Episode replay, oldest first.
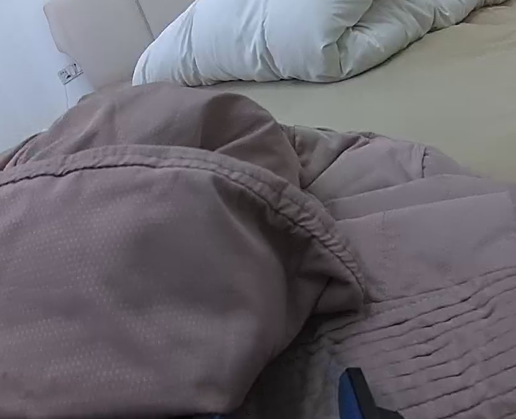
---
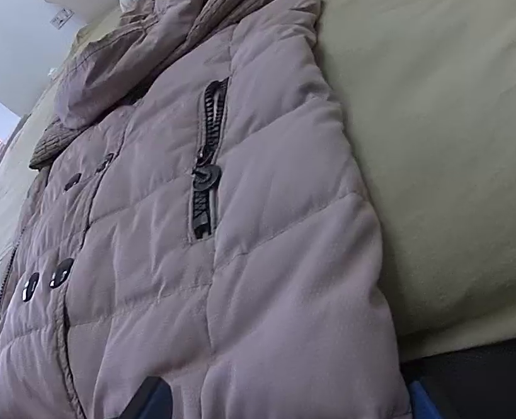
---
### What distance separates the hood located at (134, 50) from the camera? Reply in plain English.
The depth of the hood located at (134, 50) is 39.1 cm.

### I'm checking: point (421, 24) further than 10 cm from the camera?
yes

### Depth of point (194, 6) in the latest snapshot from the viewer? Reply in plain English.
The depth at point (194, 6) in the latest snapshot is 38.9 cm.

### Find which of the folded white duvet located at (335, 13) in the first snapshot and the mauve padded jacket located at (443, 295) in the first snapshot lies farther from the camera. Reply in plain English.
For the folded white duvet located at (335, 13) in the first snapshot versus the mauve padded jacket located at (443, 295) in the first snapshot, the deeper object is the folded white duvet.

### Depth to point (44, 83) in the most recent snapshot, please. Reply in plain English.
The distance from the camera to point (44, 83) in the most recent snapshot is 224.4 cm.

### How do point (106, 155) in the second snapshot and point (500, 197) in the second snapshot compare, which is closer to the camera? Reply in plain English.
Comparing point (106, 155) in the second snapshot with point (500, 197) in the second snapshot, the nearer to the camera is point (500, 197) in the second snapshot.

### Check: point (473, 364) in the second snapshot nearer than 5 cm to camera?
no

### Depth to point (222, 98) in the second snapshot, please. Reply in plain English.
The range from the camera to point (222, 98) in the second snapshot is 26.2 cm.

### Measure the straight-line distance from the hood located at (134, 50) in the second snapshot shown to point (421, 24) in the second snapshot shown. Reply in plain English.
The real-world distance between the hood located at (134, 50) in the second snapshot shown and point (421, 24) in the second snapshot shown is approximately 30.1 cm.

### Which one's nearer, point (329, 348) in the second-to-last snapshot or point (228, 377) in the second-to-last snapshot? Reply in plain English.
Weighing point (329, 348) in the second-to-last snapshot against point (228, 377) in the second-to-last snapshot for camera distance, the nearer is point (228, 377) in the second-to-last snapshot.

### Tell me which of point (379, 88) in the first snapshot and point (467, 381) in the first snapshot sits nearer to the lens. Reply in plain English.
Of point (379, 88) in the first snapshot and point (467, 381) in the first snapshot, the lower depth value goes to point (467, 381) in the first snapshot.

